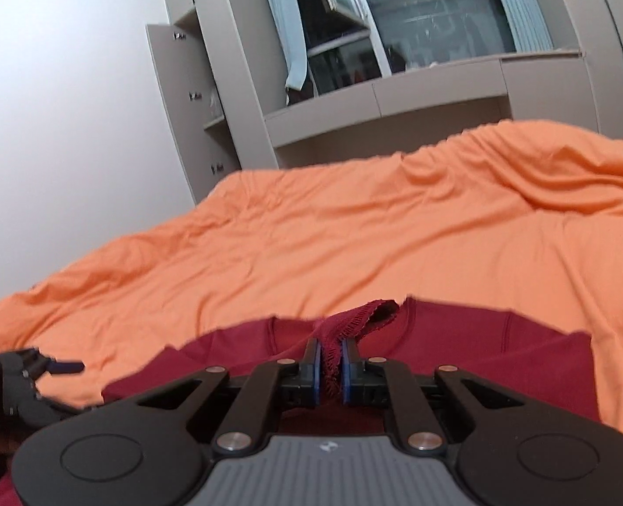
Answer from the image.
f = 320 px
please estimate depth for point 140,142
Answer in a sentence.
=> The camera is separated from point 140,142 by 174.6 centimetres.
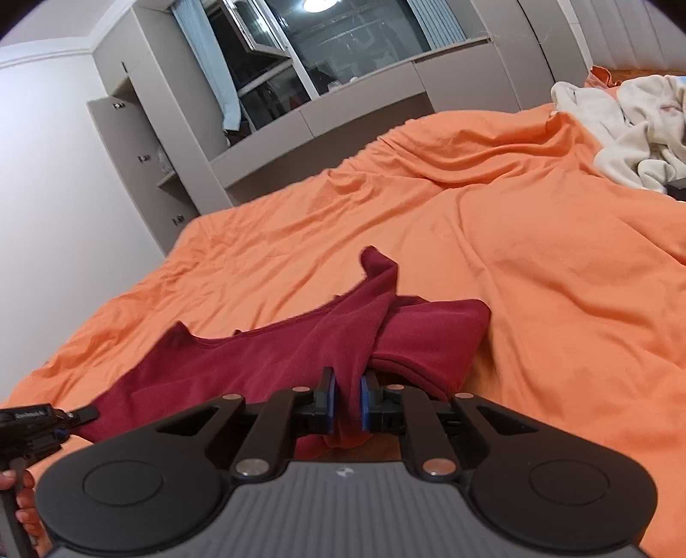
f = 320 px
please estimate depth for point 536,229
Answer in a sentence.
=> The camera is separated from point 536,229 by 31.5 centimetres.
